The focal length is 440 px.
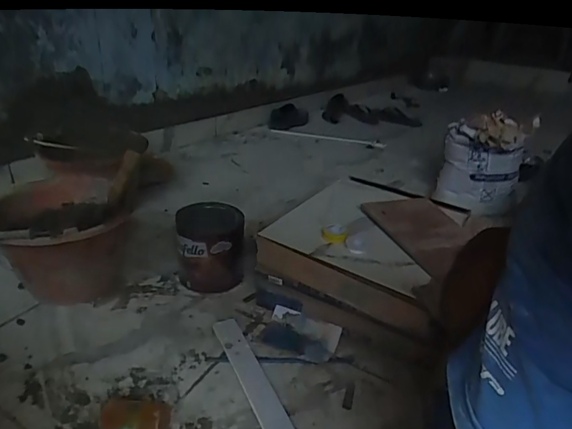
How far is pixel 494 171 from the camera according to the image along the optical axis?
1.308 meters

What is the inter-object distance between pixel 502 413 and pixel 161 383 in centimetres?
64.3

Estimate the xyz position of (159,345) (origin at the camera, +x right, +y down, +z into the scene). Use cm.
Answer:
(-24.6, 25.3, 84.5)

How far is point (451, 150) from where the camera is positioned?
4.310ft

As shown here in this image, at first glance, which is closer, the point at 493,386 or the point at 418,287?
the point at 493,386

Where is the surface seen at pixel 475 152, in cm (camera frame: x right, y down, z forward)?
(55.7, -18.1, 128.4)

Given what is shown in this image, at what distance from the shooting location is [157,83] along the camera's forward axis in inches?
73.56

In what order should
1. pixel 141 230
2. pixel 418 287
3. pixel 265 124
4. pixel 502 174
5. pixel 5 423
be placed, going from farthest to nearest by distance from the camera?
pixel 265 124
pixel 502 174
pixel 141 230
pixel 418 287
pixel 5 423

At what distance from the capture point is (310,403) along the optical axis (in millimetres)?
745

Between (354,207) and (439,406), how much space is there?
1.922ft

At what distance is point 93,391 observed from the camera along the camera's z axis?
0.738 metres

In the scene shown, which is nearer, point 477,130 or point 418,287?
point 418,287

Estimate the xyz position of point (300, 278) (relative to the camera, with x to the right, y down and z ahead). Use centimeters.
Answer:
(3.0, 13.2, 89.7)

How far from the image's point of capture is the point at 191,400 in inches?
28.99

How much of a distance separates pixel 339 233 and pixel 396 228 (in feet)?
0.466

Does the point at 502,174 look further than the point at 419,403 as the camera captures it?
Yes

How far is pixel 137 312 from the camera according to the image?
3.043ft

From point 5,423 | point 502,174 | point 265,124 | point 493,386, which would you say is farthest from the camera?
point 265,124

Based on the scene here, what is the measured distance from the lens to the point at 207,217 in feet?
3.251

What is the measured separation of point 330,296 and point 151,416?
404 millimetres

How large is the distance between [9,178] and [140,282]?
2.424ft

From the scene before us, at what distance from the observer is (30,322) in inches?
33.71

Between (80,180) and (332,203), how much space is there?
0.622m
